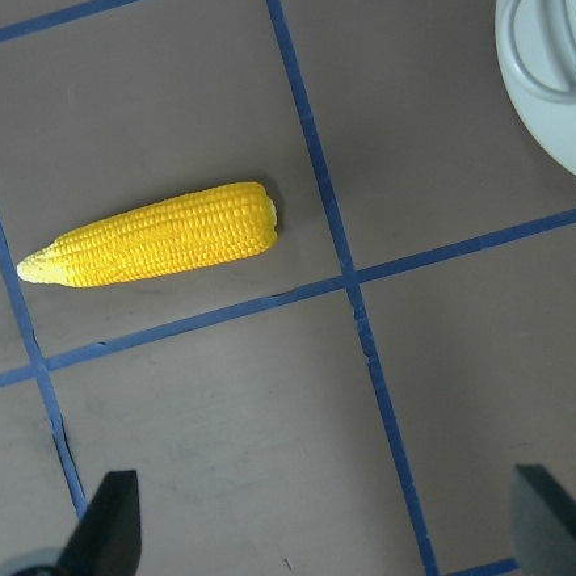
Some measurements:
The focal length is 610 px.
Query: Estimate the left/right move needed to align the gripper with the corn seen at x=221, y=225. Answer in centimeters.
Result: left by 4.6
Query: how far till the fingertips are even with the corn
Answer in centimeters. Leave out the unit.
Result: 24.5
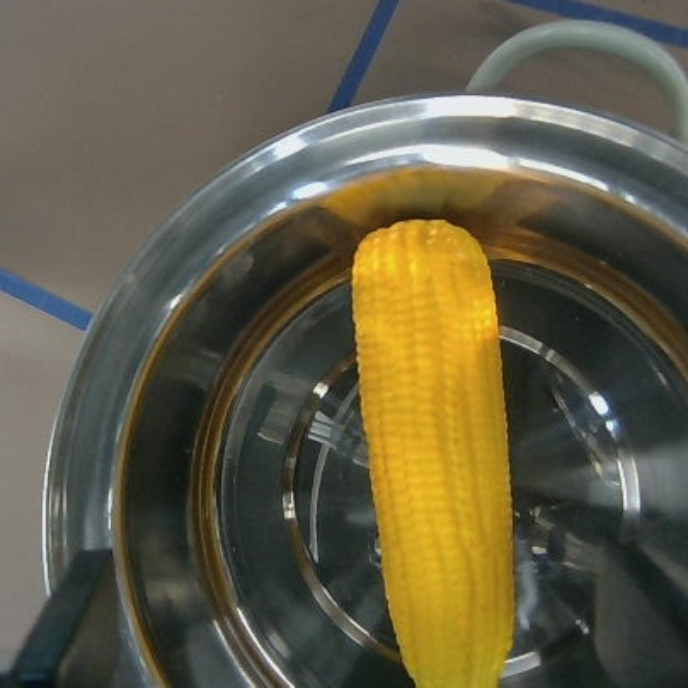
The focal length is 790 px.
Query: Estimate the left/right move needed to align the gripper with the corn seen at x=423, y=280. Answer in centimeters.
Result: right by 3.2
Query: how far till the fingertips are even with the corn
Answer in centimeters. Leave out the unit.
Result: 10.7
